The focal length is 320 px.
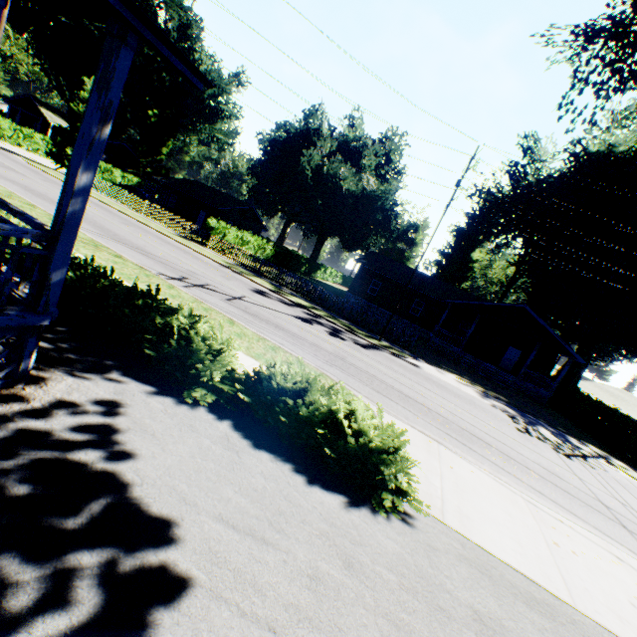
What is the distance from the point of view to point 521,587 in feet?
15.5

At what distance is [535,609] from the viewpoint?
4457mm

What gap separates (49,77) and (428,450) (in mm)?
69426

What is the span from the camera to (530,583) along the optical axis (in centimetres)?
491

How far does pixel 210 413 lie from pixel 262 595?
2.88 meters

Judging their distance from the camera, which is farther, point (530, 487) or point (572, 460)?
point (572, 460)

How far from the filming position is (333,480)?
17.0 ft

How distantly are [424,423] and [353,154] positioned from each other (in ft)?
140

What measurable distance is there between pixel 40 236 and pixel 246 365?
473cm

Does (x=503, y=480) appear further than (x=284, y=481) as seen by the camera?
Yes

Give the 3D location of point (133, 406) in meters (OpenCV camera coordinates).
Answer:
(-2.75, 1.31, 4.75)

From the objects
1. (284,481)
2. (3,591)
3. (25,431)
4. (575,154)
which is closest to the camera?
(3,591)

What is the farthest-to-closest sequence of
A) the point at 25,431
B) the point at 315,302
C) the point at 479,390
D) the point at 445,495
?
the point at 315,302
the point at 479,390
the point at 445,495
the point at 25,431

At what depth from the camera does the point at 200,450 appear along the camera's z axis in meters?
4.50

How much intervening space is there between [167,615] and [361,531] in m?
2.61

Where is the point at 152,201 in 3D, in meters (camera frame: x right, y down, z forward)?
(-18.73, -13.22, 36.00)

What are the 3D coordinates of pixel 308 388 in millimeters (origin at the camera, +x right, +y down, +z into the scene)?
(-194, 1302, 5910)

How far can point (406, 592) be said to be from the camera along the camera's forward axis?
149 inches

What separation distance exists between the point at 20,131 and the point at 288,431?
52.8m

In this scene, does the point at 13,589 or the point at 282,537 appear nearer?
the point at 13,589

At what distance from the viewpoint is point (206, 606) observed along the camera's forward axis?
278cm

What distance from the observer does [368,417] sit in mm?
5738

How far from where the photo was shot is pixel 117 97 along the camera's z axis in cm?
361
